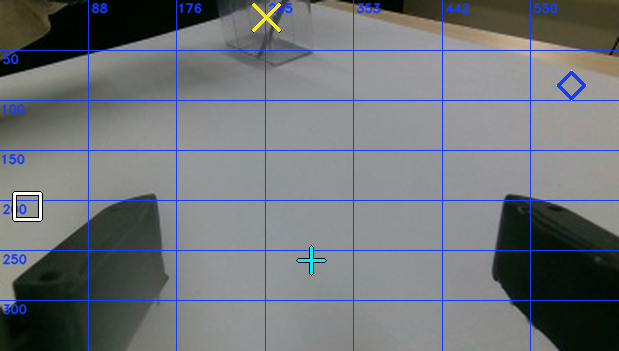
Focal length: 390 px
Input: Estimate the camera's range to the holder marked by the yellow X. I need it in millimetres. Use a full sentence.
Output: The holder marked by the yellow X has a depth from the camera of 428 millimetres.
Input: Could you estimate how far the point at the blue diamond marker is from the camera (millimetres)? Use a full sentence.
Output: The distance from the camera to the point at the blue diamond marker comes out to 355 millimetres.
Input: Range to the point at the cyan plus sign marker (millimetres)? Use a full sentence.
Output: The point at the cyan plus sign marker has a depth from the camera of 219 millimetres.
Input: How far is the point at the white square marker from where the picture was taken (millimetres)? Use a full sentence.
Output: The distance from the camera to the point at the white square marker is 280 millimetres.
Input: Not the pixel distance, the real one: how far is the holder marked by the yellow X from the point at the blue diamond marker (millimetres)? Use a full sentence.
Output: The direct distance between the holder marked by the yellow X and the point at the blue diamond marker works out to 303 millimetres.
